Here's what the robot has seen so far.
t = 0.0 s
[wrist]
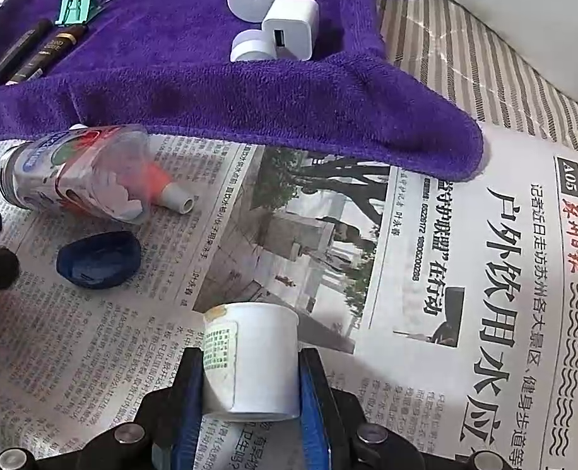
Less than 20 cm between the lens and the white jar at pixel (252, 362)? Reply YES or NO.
YES

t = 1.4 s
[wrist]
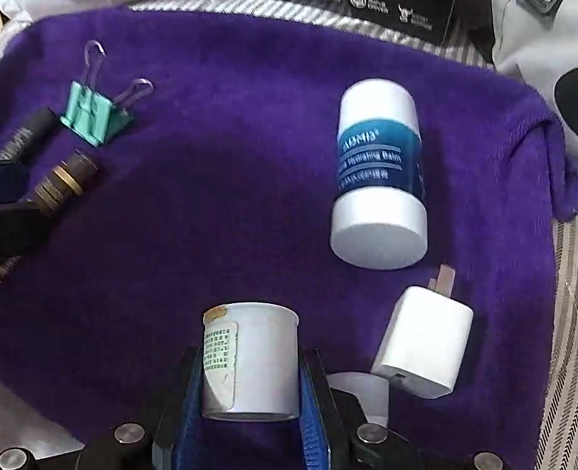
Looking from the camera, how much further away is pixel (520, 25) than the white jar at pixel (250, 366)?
7.9 cm

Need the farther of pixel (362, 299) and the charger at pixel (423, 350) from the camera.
Pixel (362, 299)

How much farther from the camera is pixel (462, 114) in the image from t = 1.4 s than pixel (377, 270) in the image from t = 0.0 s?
3.4 cm

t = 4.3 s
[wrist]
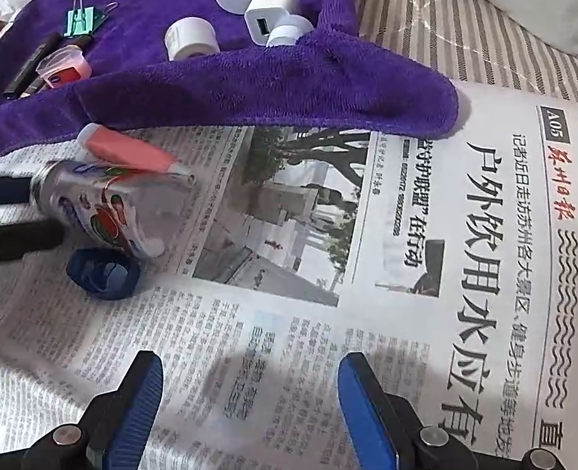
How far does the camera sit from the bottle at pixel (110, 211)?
14.3 cm

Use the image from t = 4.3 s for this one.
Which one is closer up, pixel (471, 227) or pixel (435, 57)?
Pixel (471, 227)

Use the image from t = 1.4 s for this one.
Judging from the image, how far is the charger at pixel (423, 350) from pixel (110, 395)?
11.3 cm

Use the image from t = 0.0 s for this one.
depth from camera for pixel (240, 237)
15.1 cm

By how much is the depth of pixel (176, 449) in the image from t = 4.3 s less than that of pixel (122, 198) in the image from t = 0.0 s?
2.5 cm

